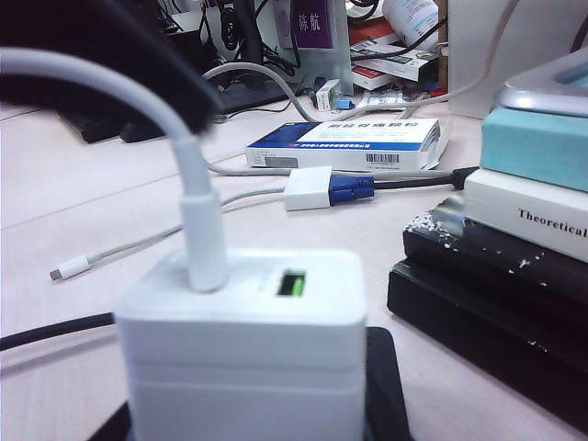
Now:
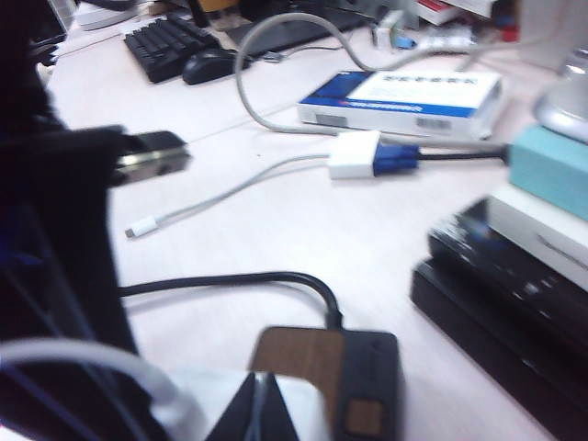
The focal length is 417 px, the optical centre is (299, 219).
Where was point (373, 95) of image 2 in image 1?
[322, 138]
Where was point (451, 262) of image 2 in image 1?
[430, 257]
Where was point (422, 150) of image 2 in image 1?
[375, 181]
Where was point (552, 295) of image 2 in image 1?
[546, 266]
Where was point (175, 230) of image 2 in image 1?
[111, 268]
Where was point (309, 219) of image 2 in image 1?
[266, 246]
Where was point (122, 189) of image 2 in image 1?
[49, 236]
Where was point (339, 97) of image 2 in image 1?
[288, 141]
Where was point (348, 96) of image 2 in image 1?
[298, 140]
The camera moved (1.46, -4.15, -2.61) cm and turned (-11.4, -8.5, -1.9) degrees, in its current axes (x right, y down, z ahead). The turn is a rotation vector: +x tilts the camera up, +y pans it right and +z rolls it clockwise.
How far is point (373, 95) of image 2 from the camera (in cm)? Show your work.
In image 1: (322, 138)
Lens distortion: small
Corrected for the turn = (322, 138) rotated by (11.4, 8.5, 1.9) degrees = (393, 46)
Parallax in y = 46 - 95 = -49 px
Pixels from centre = 46 - 219 = -173 px
Depth = (focal length · move down - pixels from centre · move ahead) / parallax = (417 · (-4.15) - (-173) · (-2.61)) / (-49) = (-1730.55 - 451.53) / (-49) = -2182.08 / (-49) = 44.5 cm
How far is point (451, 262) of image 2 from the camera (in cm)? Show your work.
In image 1: (430, 257)
Lens distortion: small
Corrected for the turn = (430, 257) rotated by (11.4, 8.5, 1.9) degrees = (502, 179)
Parallax in y = 179 - 262 = -83 px
Pixels from centre = 179 - 219 = -40 px
Depth = (focal length · move down - pixels from centre · move ahead) / parallax = (417 · (-4.15) - (-40) · (-2.61)) / (-83) = (-1730.55 - 104.4) / (-83) = -1834.95 / (-83) = 22.1 cm
